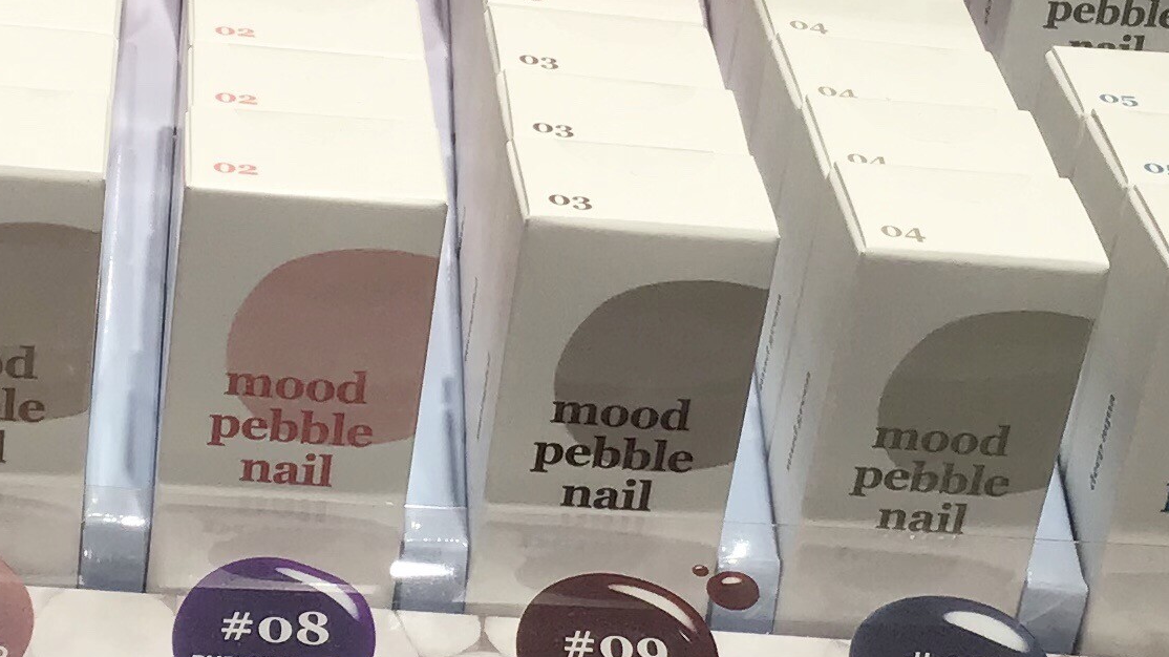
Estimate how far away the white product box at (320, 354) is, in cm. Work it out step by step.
Edges: (326, 118), (289, 557)
True span ≈ 5.8 cm
Span in the image = sqrt((326 - 289)^2 + (557 - 118)^2) = 441 px
Focal length ≈ 3070 px
Distance from the camera = focal length * true span / span in the image = 3070 * 5.8 / 441 = 40.4 cm
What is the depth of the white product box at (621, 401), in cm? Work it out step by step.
Edges: (547, 135), (516, 609)
True span ≈ 6.8 cm
Span in the image = sqrt((547 - 516)^2 + (609 - 135)^2) = 475 px
Distance from the camera = focal length * true span / span in the image = 3070 * 6.8 / 475 = 43.9 cm
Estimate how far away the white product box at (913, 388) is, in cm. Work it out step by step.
Edges: (935, 144), (816, 633)
True span ≈ 7.3 cm
Span in the image = sqrt((935 - 816)^2 + (633 - 144)^2) = 503 px
Distance from the camera = focal length * true span / span in the image = 3070 * 7.3 / 503 = 44.6 cm
